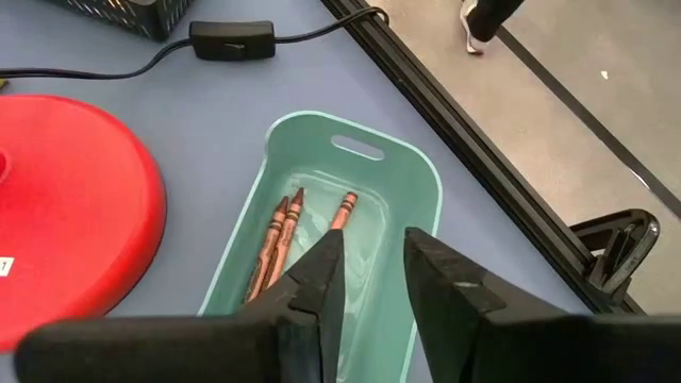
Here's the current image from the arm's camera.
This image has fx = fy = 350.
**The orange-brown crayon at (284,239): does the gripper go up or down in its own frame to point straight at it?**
down

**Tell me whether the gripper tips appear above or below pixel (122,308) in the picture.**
above

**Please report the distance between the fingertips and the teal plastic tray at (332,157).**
approx. 12.7 centimetres

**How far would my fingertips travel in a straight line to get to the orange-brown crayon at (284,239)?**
approx. 12.2 centimetres

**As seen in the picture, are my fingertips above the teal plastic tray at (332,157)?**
no

